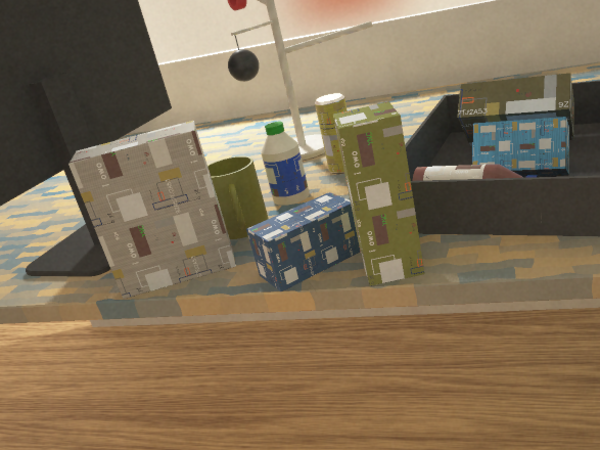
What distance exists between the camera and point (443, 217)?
0.759 m

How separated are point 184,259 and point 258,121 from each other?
2.623 ft

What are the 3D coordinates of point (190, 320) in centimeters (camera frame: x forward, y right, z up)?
(200.8, -37.1, -32.4)

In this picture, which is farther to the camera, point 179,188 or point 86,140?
point 86,140

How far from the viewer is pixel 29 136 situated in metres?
0.866

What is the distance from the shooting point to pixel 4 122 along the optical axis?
828 millimetres

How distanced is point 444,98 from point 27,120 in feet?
2.287

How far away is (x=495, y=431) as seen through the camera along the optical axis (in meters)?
1.320

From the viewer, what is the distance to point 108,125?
1.017 meters

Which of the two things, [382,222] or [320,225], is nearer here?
[382,222]

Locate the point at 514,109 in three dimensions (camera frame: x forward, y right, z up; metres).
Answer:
(0.907, 0.332, 0.178)

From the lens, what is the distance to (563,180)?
67.0 cm

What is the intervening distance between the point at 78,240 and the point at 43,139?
7.77 inches

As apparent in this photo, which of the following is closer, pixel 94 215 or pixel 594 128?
pixel 94 215

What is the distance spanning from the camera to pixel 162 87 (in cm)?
115.5

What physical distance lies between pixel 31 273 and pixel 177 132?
0.385 metres

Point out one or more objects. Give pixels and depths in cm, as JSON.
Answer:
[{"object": "monitor", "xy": [1, 96], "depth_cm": 82.5}, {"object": "box", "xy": [304, 240], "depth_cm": 72.5}]

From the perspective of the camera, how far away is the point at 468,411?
4.553 feet
